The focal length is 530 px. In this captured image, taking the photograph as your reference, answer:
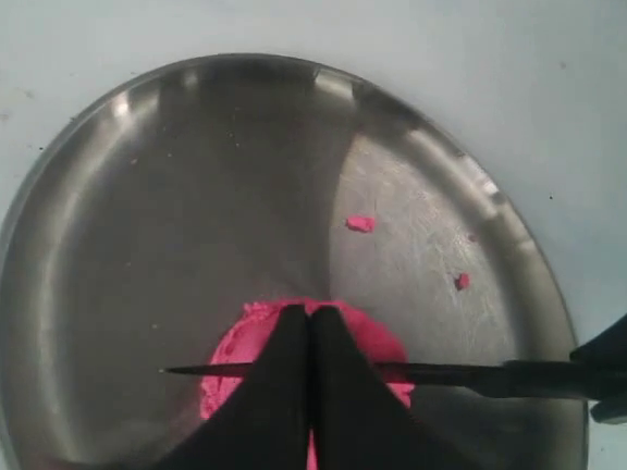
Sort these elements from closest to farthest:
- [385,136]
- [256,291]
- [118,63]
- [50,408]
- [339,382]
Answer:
[339,382], [50,408], [256,291], [118,63], [385,136]

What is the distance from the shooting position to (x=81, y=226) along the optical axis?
0.655 feet

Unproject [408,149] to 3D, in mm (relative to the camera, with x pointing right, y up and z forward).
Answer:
(53, 48, 298)

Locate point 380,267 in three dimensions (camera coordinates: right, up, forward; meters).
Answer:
(0.032, -0.015, 0.259)

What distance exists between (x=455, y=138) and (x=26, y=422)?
269mm

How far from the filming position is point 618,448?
280 mm

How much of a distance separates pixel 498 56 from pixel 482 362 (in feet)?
0.814

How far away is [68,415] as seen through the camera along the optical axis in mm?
173

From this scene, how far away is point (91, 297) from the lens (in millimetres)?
193

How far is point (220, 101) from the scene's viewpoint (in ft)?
0.834

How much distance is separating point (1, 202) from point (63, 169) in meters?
0.024

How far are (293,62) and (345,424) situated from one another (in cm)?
23.3

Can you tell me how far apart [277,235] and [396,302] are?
65mm

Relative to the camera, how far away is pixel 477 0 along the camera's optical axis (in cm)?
42.9

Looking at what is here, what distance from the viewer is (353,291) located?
0.809 feet

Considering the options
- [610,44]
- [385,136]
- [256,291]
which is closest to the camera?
[256,291]

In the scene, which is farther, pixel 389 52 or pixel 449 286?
pixel 389 52

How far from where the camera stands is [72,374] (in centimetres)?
17.9

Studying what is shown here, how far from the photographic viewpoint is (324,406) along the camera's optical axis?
8.0 cm

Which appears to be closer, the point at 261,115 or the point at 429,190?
the point at 261,115

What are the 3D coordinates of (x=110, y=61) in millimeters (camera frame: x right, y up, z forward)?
(-94, 81, 245)

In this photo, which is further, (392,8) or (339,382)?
(392,8)

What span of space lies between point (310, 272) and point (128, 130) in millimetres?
99
